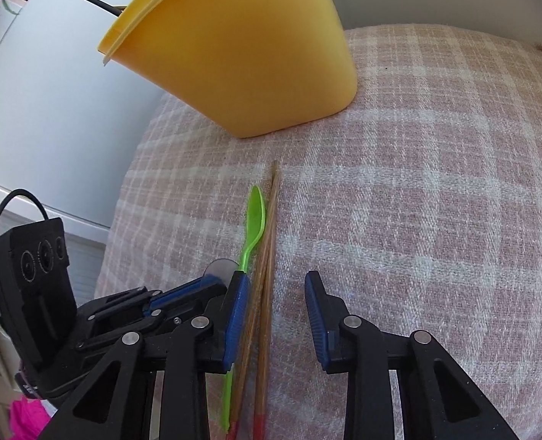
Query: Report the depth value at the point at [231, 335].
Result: 7.5cm.
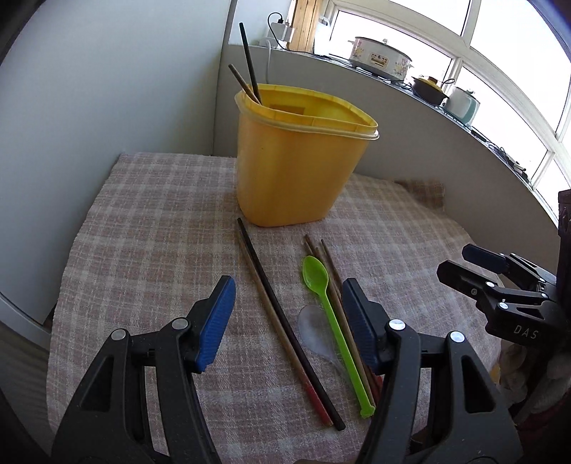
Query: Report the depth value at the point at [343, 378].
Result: 15.6cm.
